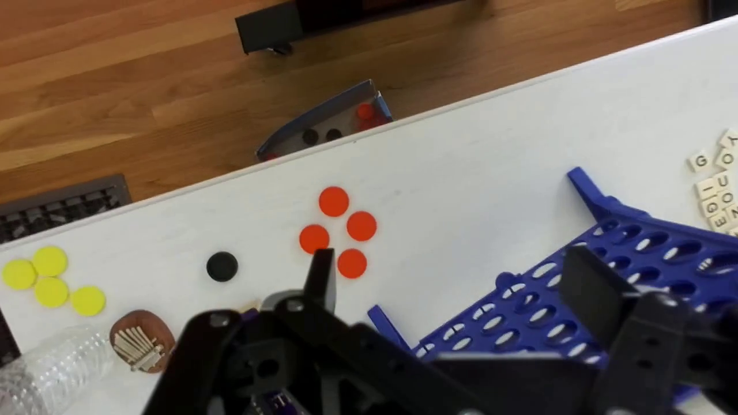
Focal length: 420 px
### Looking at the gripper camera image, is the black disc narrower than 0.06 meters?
yes

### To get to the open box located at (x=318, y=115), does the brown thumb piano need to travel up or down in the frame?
up

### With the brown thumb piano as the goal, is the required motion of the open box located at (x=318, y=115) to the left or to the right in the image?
left

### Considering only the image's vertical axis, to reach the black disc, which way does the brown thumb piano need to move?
up

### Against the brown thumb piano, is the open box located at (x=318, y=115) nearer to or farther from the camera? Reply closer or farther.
farther

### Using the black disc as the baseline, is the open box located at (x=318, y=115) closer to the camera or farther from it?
farther

